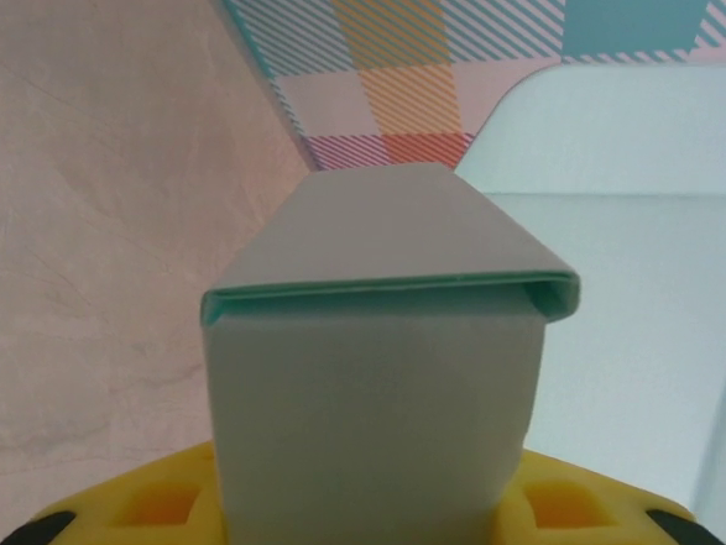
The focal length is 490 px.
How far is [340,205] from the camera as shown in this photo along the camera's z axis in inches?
3.59

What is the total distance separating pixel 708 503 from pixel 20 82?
1.199ft

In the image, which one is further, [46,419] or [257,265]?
[46,419]

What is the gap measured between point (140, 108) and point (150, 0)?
7.1 cm

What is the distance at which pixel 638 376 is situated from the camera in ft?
0.59

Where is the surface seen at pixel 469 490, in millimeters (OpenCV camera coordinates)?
(14, 29, 64)

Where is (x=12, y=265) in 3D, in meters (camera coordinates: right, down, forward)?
(-0.185, -0.004, 0.251)

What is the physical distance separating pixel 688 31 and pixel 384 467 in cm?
41.4

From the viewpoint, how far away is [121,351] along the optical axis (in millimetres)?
324

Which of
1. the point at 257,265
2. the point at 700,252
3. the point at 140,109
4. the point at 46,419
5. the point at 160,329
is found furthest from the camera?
the point at 160,329

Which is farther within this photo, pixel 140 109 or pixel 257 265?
pixel 140 109

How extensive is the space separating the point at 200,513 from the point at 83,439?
296 mm

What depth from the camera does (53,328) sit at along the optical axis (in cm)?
27.6

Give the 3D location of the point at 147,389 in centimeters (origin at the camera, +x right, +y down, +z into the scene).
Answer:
(-15.7, 8.6, 34.9)

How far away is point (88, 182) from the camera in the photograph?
288 mm

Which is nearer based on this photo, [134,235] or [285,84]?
[134,235]

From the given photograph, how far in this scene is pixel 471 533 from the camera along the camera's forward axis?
6.6 cm

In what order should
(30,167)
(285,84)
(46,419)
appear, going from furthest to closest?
(285,84) → (46,419) → (30,167)

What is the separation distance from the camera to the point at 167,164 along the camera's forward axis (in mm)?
347

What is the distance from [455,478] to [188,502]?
0.04 metres

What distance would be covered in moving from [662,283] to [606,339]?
0.03 meters

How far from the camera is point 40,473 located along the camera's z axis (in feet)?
0.91

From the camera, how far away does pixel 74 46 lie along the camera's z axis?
272 mm
